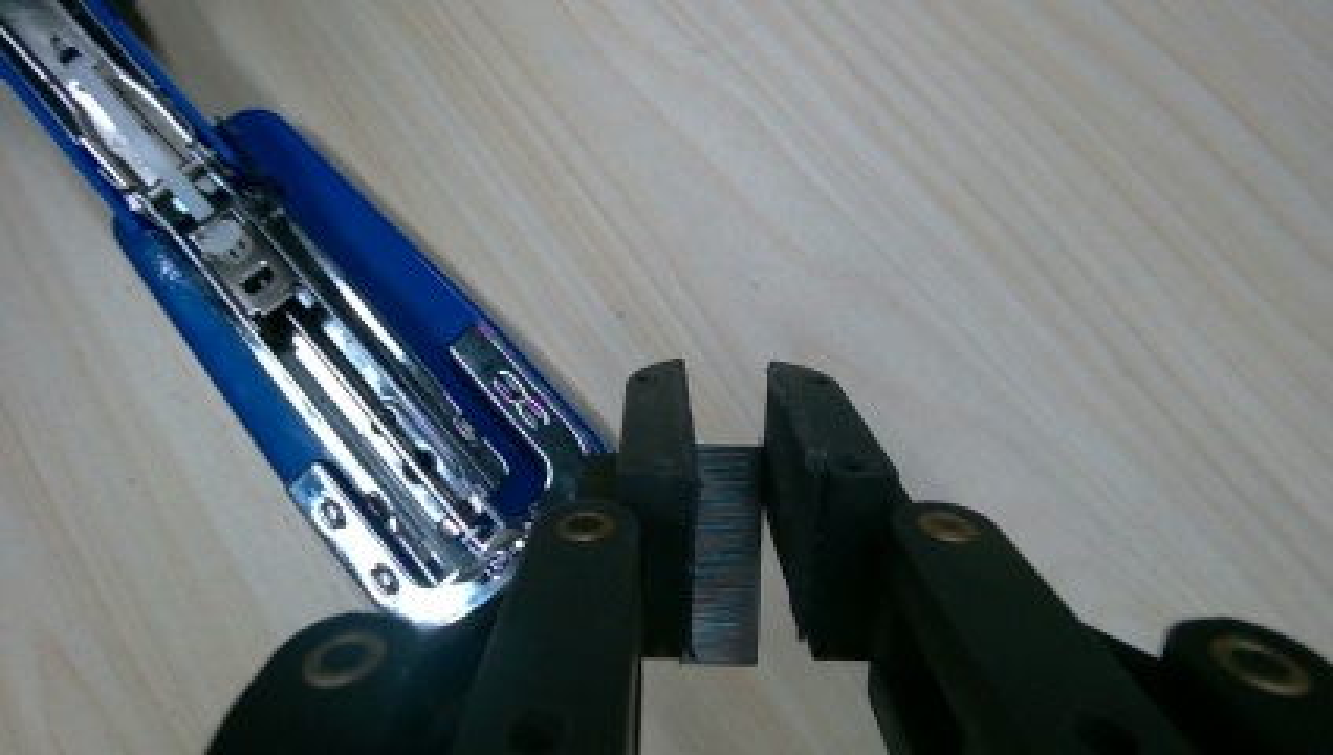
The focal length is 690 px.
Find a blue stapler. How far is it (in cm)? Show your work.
Position in the image: (422, 441)
Opposite edges: (193, 348), (356, 196)
Span in the image = sqrt((356 - 193)**2 + (348 - 196)**2) = 223 px
Physical span ~ 4.9 cm
Distance = focal length * physical span / span in the image = 690 * 4.9 / 223 = 15.2 cm
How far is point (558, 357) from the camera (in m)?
0.16
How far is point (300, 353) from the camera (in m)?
0.14
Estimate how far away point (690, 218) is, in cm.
16.7
